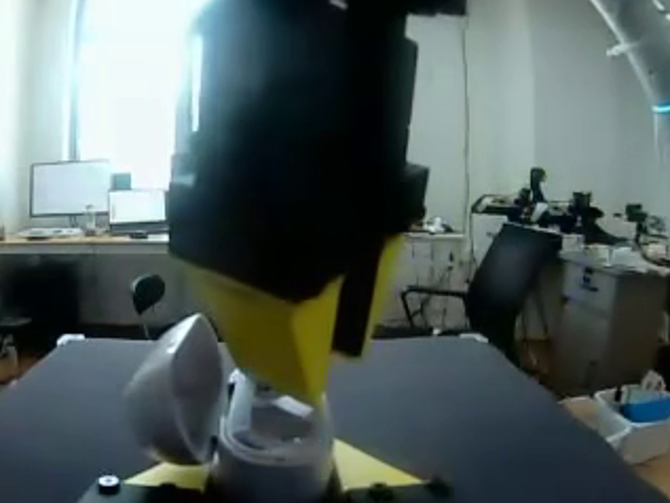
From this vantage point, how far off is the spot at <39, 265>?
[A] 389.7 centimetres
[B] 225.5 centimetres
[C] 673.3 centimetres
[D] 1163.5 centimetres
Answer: [B]
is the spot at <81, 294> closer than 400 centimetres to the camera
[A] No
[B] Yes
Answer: [B]
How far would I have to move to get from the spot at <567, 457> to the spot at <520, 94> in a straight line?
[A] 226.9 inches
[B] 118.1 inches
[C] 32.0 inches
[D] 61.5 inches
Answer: [B]
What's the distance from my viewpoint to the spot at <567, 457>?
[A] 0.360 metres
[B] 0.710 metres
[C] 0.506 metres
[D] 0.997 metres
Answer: [A]
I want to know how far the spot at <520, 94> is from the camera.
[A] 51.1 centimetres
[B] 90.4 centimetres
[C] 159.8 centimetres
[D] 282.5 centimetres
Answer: [D]
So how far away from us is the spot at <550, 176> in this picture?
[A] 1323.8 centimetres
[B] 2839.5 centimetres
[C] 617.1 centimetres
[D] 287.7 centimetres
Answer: [D]
